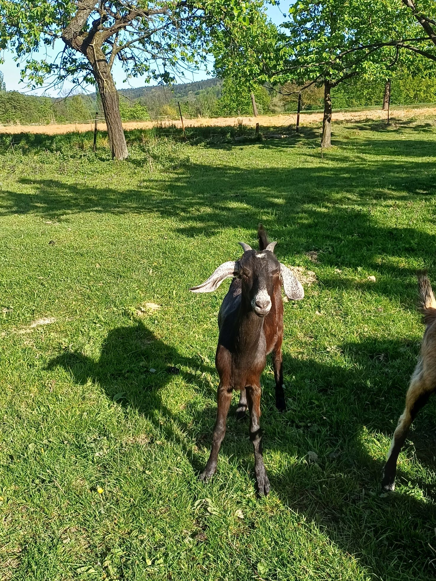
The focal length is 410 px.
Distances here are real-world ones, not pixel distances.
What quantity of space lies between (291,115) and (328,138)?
19126 mm

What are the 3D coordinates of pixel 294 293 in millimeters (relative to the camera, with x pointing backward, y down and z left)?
(-3027, 23, -558)

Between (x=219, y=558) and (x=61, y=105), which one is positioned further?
(x=61, y=105)

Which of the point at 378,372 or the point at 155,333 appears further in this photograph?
the point at 155,333

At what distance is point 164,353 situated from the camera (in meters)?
4.88

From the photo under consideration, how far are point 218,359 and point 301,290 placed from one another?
798 millimetres

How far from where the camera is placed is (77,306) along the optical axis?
6097 millimetres

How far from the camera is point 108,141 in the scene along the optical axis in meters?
23.7

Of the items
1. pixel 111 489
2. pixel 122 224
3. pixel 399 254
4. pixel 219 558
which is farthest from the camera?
pixel 122 224

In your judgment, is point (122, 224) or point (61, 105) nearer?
point (122, 224)

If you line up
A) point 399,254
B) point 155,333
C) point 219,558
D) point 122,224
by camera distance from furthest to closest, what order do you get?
point 122,224 > point 399,254 > point 155,333 > point 219,558

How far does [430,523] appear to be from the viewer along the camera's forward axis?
107 inches

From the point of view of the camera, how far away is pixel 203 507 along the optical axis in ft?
9.74

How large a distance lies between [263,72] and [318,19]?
11.3 feet

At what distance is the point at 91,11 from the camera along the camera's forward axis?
15.0 metres

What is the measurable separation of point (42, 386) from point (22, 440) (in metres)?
0.81

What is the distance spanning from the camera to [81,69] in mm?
19627

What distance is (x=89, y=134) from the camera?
24.7 meters

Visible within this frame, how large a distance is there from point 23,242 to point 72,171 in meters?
9.85

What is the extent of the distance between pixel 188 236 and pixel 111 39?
1634 cm

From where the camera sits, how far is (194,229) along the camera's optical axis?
926 centimetres

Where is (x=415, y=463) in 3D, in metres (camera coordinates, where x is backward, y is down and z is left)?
(-3.17, 1.32, -1.51)

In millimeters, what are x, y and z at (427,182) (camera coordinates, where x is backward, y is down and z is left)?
(-12158, -3180, -6148)
